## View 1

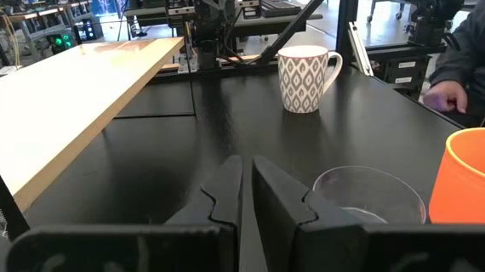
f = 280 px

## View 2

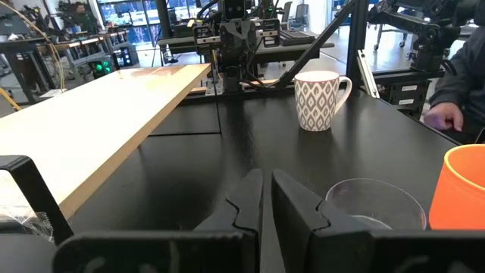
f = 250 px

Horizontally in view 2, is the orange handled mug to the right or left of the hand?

right

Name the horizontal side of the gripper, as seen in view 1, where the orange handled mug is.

right

